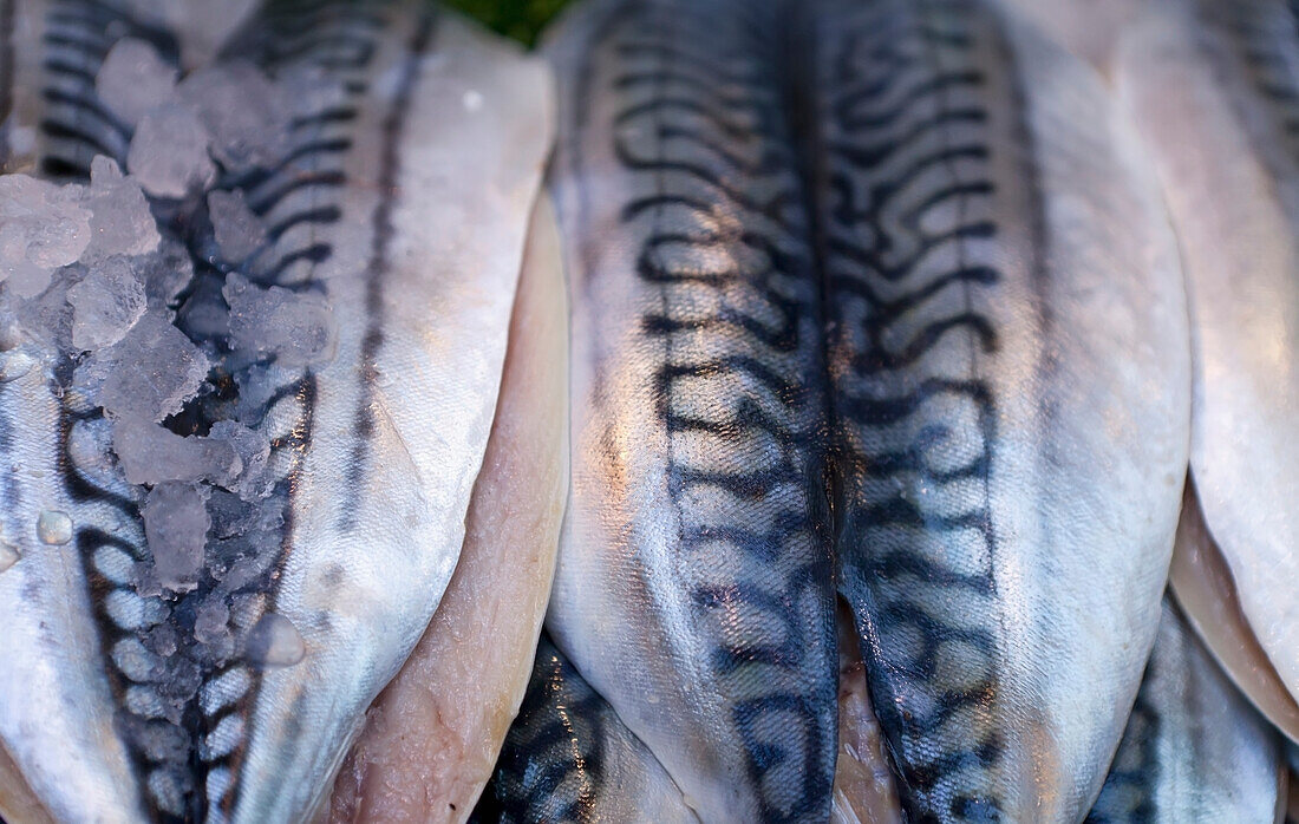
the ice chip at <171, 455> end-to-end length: 2.0cm.
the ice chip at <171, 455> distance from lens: 17.8cm.
